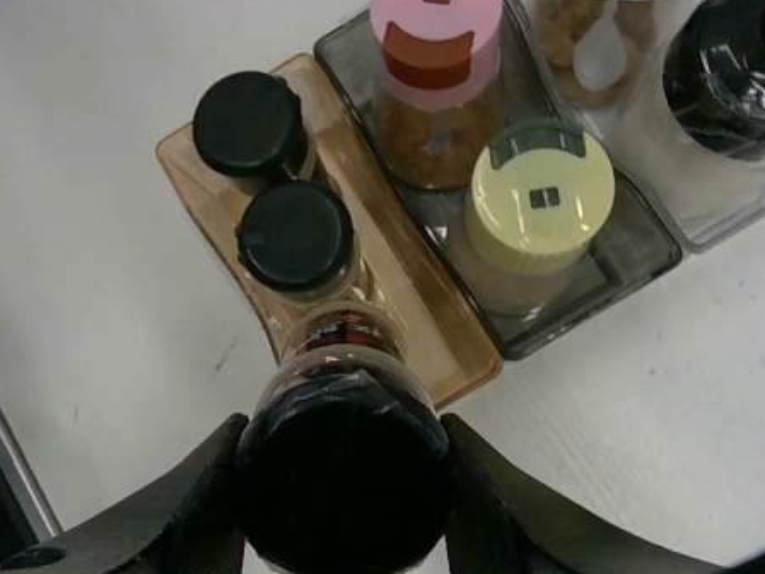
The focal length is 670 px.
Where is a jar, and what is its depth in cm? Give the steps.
Pixel: (436, 4)
Opposite edges: (382, 69), (500, 67)
Size in the image = sqrt((500 - 382)^2 + (69 - 67)^2) = 118 px
Real size: about 4.3 cm
Depth = focal length * real size / size in the image = 670 * 4.3 / 118 = 24.4 cm
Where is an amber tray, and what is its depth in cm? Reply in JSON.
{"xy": [455, 357], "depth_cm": 32.1}
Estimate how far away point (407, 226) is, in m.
0.311
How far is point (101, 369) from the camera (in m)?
0.351
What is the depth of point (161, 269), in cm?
35.3
